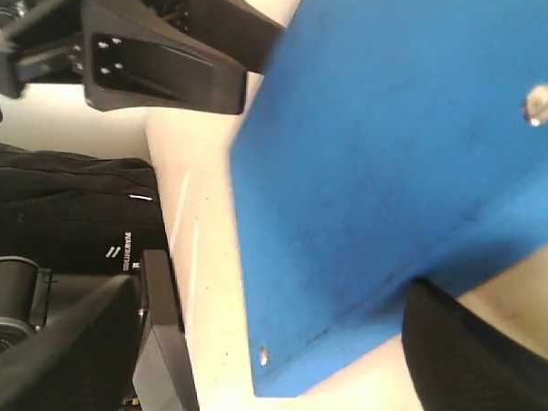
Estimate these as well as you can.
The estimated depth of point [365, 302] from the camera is 13.2 centimeters.
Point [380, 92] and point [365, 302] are 6.4 centimeters apart.
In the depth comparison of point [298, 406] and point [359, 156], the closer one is point [359, 156].
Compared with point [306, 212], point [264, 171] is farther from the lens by 4.3 centimeters.
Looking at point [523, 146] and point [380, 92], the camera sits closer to point [523, 146].
